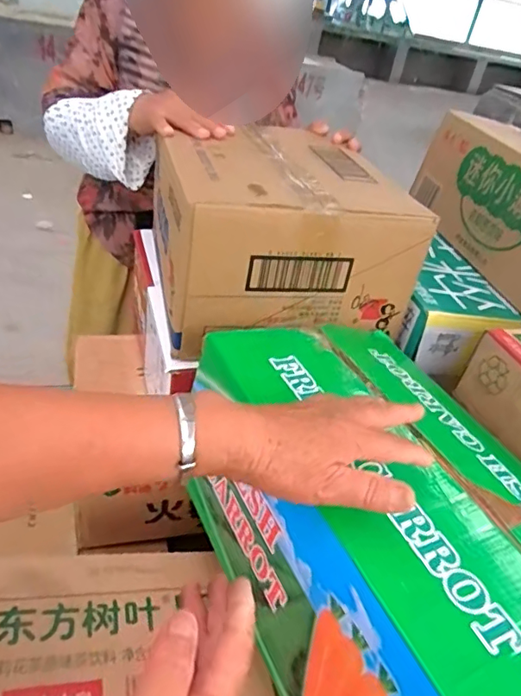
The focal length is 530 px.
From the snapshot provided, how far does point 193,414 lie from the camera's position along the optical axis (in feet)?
1.016

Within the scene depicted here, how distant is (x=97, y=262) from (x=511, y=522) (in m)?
0.962

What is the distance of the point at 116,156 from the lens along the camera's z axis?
2.725ft

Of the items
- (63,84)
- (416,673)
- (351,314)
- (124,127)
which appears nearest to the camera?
(416,673)

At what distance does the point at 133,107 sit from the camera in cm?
79.8

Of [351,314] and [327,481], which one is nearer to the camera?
[327,481]

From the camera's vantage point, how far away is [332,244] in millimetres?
588

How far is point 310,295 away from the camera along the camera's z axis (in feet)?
2.026

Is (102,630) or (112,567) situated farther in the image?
(112,567)

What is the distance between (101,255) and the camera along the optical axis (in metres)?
1.111

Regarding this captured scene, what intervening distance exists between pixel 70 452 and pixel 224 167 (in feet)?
1.453

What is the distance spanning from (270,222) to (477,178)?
46.6 cm

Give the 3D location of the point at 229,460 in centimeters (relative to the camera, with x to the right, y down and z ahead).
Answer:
(-1.9, 6.7, 31.5)

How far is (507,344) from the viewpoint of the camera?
0.548m

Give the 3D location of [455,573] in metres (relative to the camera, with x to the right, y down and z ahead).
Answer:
(0.128, 0.148, 0.345)

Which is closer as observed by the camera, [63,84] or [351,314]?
[351,314]

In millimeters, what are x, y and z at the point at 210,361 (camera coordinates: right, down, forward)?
(-51, 14, 540)

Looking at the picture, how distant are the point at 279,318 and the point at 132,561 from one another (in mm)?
327

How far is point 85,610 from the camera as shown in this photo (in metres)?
0.542

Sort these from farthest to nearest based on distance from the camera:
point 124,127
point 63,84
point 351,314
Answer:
point 63,84 → point 124,127 → point 351,314

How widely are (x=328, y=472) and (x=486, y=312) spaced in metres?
0.485

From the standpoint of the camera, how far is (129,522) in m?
0.752

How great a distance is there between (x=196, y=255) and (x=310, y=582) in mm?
333
